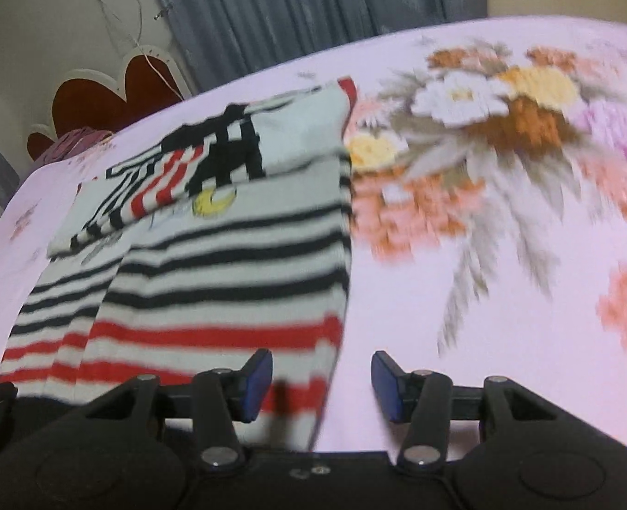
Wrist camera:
In camera coordinates, the pink bedsheet at pixel (x=505, y=115) has a depth of thirty-one centimetres.
Depth-wise, the spot at pixel (x=81, y=57) exceeds the spot at pixel (x=476, y=80) by one hundred eleven centimetres.
The straight-line distance between the spot at pixel (x=81, y=57) and the spot at pixel (x=412, y=98) is two hundred sixteen centimetres.
The distance from the camera to the spot at pixel (x=162, y=121) is sixty-seven centimetres.
The range from the camera to the spot at pixel (x=412, y=98) is thirty-eight centimetres.
Between the spot at pixel (x=77, y=380) and the spot at pixel (x=153, y=81), the one lying at greater depth is the spot at pixel (x=153, y=81).
The spot at pixel (x=413, y=362) has a depth from the camera of seventeen centimetres.
